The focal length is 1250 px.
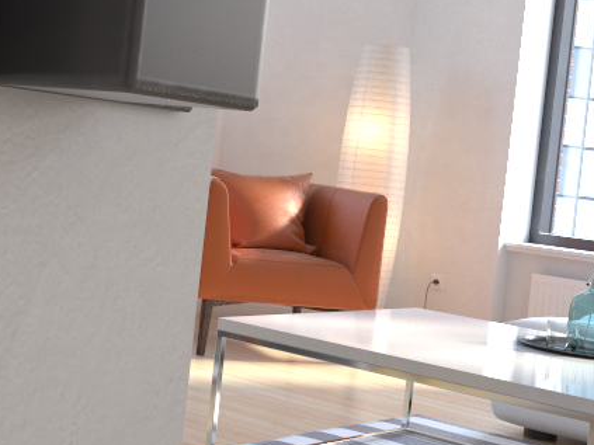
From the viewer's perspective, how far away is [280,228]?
5.90 m

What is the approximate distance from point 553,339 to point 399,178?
9.69 ft

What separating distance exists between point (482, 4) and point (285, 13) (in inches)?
41.1

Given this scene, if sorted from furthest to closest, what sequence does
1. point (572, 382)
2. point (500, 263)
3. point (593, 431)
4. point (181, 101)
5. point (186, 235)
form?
point (500, 263), point (572, 382), point (593, 431), point (186, 235), point (181, 101)

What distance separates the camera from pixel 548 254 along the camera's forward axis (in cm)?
657

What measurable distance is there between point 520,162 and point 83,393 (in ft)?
21.3

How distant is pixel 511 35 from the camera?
663cm

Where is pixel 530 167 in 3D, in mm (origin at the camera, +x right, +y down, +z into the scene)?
(1234, -296, 6844)

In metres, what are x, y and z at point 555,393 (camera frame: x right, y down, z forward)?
(0.58, 0.39, 2.93)

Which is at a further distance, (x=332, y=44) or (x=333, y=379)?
(x=332, y=44)

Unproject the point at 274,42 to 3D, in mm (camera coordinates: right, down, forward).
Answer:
(-123, -988, 6846)

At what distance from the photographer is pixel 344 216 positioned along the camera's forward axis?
592 cm

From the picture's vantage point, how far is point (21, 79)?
0.32m

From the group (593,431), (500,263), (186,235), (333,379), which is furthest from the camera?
(500,263)

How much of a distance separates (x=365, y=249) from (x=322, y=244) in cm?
36

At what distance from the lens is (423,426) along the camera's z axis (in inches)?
179

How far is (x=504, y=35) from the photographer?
6.65 m

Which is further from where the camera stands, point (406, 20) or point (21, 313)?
point (406, 20)

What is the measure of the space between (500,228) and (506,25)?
1.06 m

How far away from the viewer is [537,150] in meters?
6.89

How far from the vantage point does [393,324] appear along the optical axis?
3807 mm

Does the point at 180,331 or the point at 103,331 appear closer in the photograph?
the point at 103,331

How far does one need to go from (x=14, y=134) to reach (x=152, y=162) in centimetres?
6
